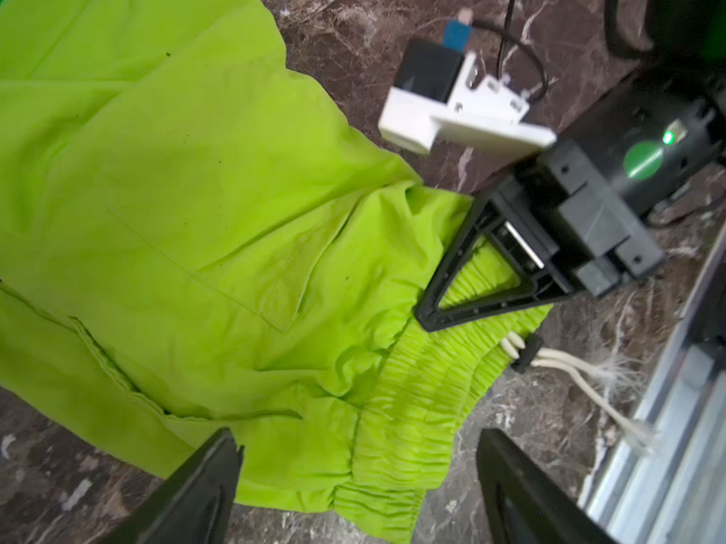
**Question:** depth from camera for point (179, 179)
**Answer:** approximately 18.4 cm

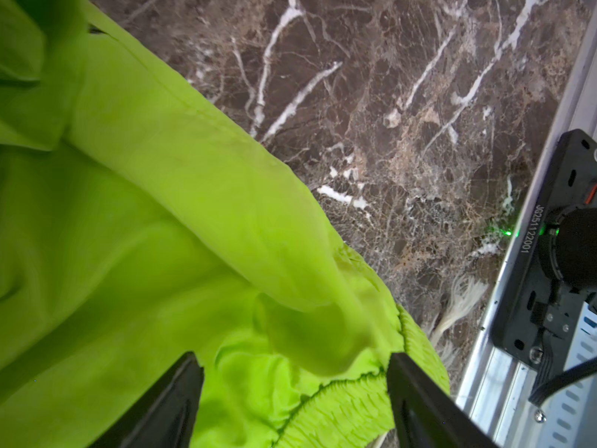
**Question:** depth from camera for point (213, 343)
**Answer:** approximately 14.2 cm

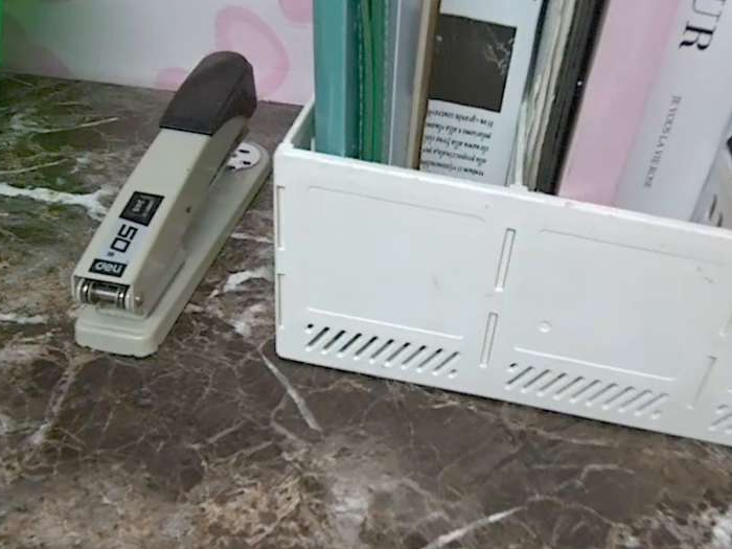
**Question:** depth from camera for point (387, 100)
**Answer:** approximately 23.1 cm

